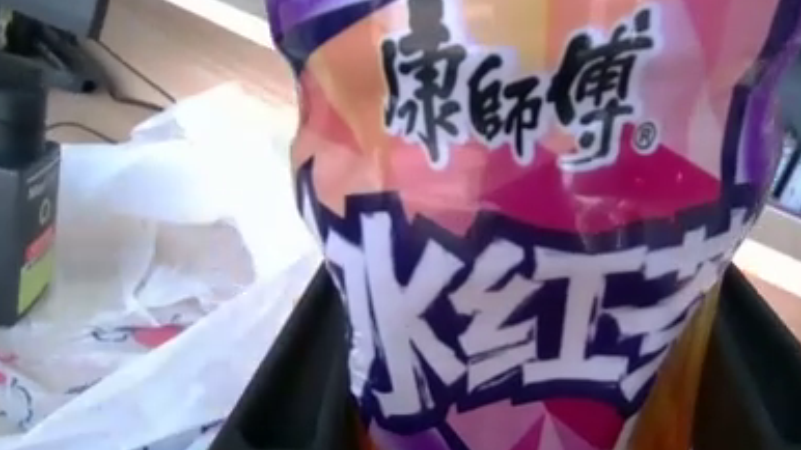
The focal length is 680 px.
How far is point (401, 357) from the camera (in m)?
0.08
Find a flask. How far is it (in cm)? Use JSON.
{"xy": [3, 208], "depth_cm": 36.5}
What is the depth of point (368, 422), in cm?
8.5
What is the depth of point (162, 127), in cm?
46.8
